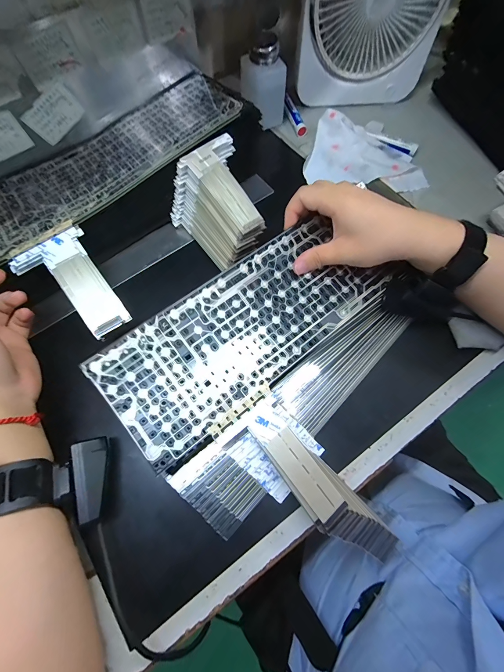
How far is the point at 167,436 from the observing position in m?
0.252

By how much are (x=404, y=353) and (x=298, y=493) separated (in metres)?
0.192

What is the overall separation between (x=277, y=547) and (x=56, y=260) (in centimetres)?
35.5

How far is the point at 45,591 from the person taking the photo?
0.673 ft

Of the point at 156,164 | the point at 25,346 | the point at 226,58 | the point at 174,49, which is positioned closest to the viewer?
the point at 25,346

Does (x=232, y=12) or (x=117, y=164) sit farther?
(x=232, y=12)

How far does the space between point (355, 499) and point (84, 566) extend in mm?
250

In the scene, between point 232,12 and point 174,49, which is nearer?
point 174,49

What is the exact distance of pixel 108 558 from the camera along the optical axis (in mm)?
241

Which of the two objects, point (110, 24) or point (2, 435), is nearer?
point (2, 435)

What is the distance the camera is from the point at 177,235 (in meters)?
0.384

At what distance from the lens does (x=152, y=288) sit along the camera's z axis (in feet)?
1.136

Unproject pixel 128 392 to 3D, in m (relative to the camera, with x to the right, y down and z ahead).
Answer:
(-0.113, 0.052, 0.259)

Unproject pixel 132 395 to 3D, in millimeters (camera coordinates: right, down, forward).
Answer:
(-109, 55, 259)

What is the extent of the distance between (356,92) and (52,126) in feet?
1.486

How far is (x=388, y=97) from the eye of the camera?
472 millimetres

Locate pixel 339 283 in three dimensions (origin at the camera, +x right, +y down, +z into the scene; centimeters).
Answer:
(9.7, -5.8, 31.7)

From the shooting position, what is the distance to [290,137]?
0.461 metres

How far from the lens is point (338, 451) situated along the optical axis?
287 mm

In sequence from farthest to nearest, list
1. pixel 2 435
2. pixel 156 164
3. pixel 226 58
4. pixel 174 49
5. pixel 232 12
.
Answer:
pixel 226 58 > pixel 232 12 > pixel 174 49 > pixel 156 164 > pixel 2 435

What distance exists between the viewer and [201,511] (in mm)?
259

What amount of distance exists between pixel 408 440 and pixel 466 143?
0.488m

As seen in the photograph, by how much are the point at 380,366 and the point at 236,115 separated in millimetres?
334
